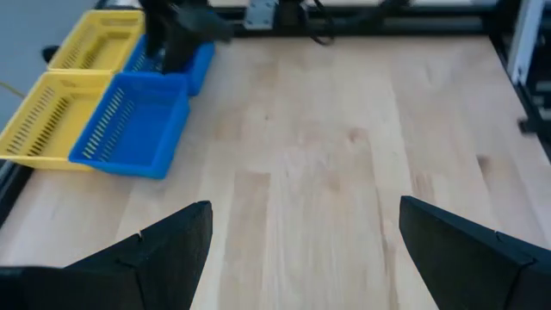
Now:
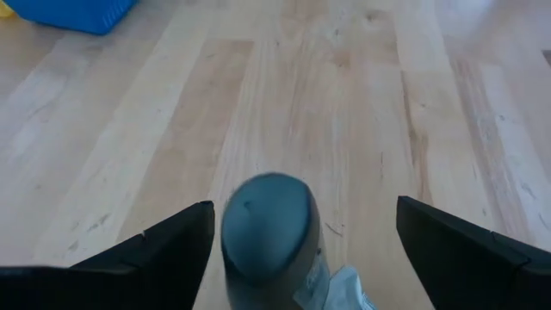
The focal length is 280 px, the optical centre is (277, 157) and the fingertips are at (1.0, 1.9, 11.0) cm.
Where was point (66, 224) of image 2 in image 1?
out of view
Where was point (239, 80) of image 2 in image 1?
[264, 212]
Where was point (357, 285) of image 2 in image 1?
out of view
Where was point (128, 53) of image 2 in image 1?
[183, 194]
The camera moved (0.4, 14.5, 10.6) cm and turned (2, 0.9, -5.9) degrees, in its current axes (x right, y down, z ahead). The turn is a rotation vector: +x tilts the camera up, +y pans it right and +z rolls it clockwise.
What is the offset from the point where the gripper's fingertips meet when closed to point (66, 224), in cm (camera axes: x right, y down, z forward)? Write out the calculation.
Same point in image 1: out of view, so can't triangulate
Depth ≈ 17.1 cm
Right of the camera ≈ -13.1 cm
Down from the camera ≈ 4.1 cm
From the fingertips = (right, down, depth) − fingertips = (-13.1, 4.1, 17.1) − (1.0, 1.9, 11.0) = (-14.1, 2.2, 6.1) cm
Is that point where the fingertips would close? no
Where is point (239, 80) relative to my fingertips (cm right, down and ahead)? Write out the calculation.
Same point in image 1: (264, 212)
Lens distortion: small
Without the rotation = (264, 212) rotated by (-2, -0.9, 5.9) degrees = (253, 220)
Parallax in y = 220 − 80 = 140 px
Pixels from centre = 220 − 157 = 63 px
Depth = (focal length × move down − pixels from centre × move ahead) ÷ parallax = (280 × 14.5 − 63 × 10.6) ÷ 140 = (4060 − 667.8) ÷ 140 = 3392.2 ÷ 140 = 24.2 cm
Right of the camera = (x − centre x) × depth ÷ focal length = (239 − 277) × 24.2 ÷ 280 = -3.3 cm
Down from the camera = (y − centre y) × depth ÷ focal length = (80 − 157) × 24.2 ÷ 280 = -6.7 cm
From the fingertips = (right, down, depth) − fingertips = (-3.3, -6.7, 24.2) − (1.0, 1.9, 11.0) = (-4.3, -8.6, 13.2) cm
Is that point where the fingertips would close? no
